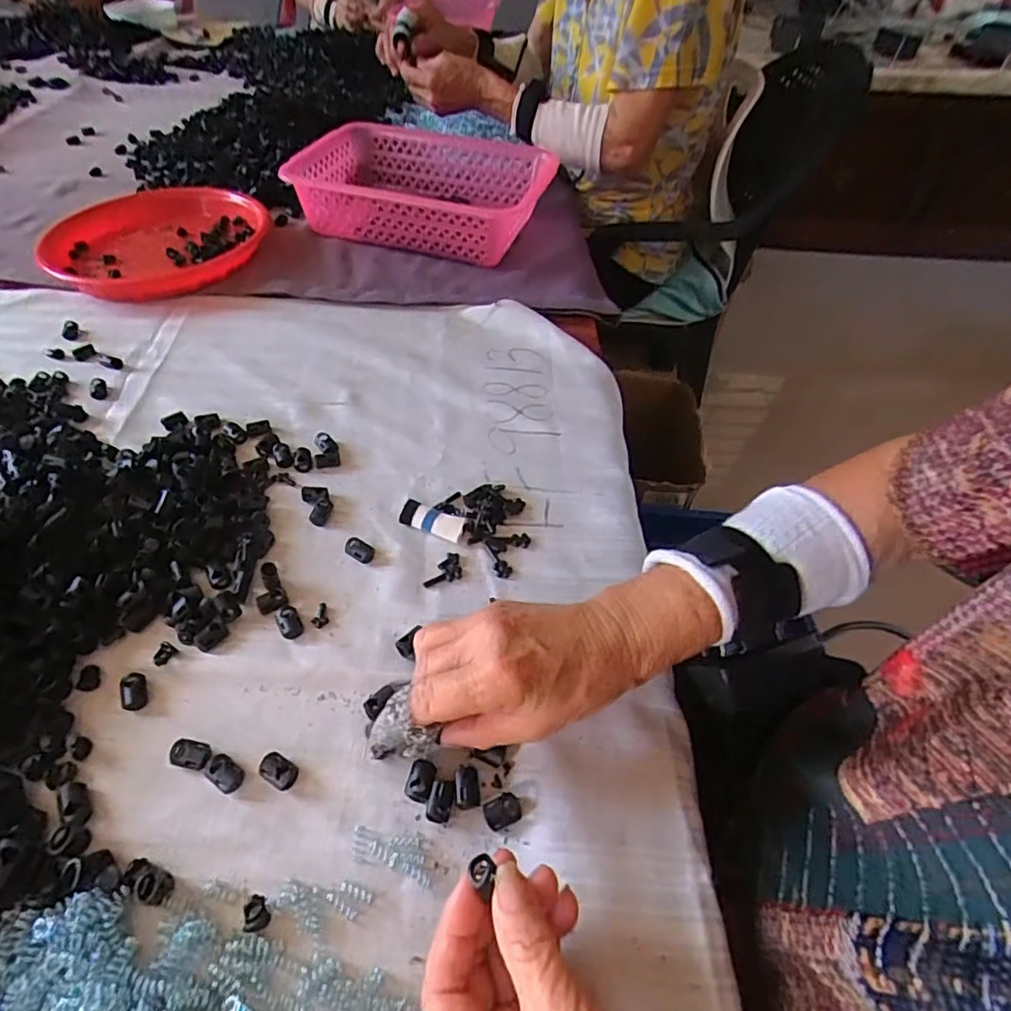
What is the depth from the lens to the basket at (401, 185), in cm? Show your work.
Edge pixels: (282, 164), (533, 213)
True span parallel to the image plane ≈ 29.5 cm
Span in the image = √((533 − 282)² + (213 − 164)²) = 256 px
Focal length ≈ 580 px
Distance = focal length × true span ÷ span in the image = 580 × 29.5 ÷ 256 = 66.8 cm
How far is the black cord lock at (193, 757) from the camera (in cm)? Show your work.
Edge pixels: (170, 749), (210, 760)
True span parallel to the image plane ≈ 2.3 cm
Span in the image = √((210 − 170)² + (760 − 749)²) = 41 px
Distance = focal length × true span ÷ span in the image = 580 × 2.3 ÷ 41 = 32.5 cm
